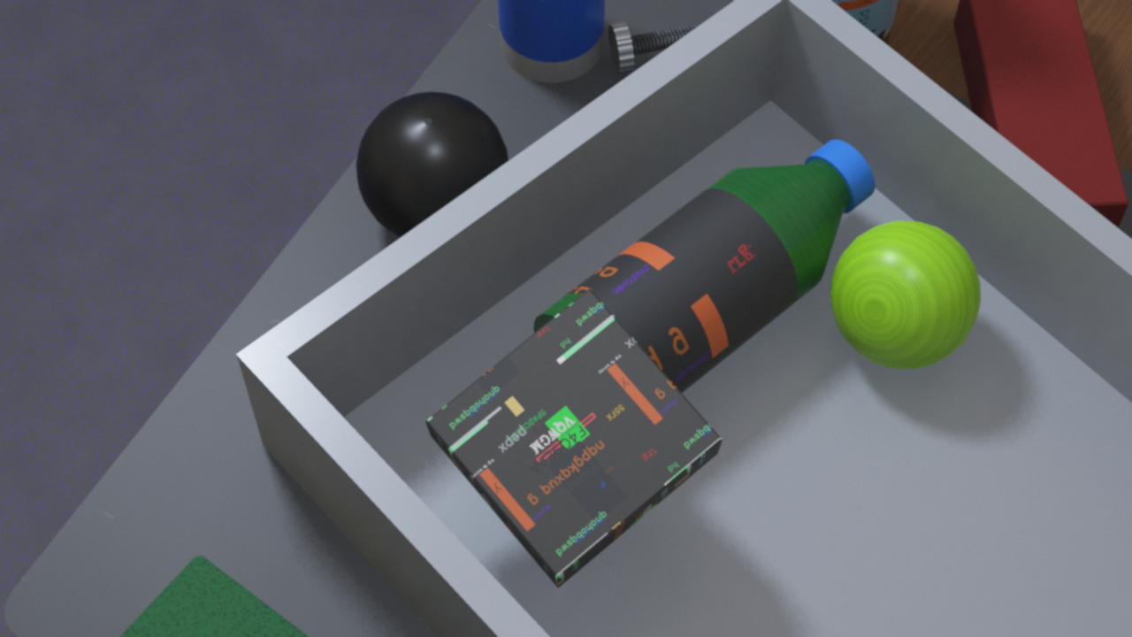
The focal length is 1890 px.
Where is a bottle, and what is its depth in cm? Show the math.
Position in the image: (729, 260)
Endpoints: (674, 213), (762, 327)
Size in pixels = √((762 − 674)² + (327 − 213)²) = 144 px
Actual size ≈ 6.0 cm
Depth = focal length × actual size ÷ size in pixels = 1890 × 6.0 ÷ 144 = 78.8 cm
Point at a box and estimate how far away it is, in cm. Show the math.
Position in the image: (574, 437)
Endpoints: (490, 506), (657, 365)
Size in pixels = √((657 − 490)² + (506 − 365)²) = 219 px
Actual size ≈ 8.2 cm
Depth = focal length × actual size ÷ size in pixels = 1890 × 8.2 ÷ 219 = 70.8 cm
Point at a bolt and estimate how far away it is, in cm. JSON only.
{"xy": [639, 43], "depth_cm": 88.8}
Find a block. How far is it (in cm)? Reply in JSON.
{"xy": [1042, 92], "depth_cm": 85.0}
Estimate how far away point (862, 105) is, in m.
0.83
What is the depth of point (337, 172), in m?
1.96
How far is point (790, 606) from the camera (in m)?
0.75
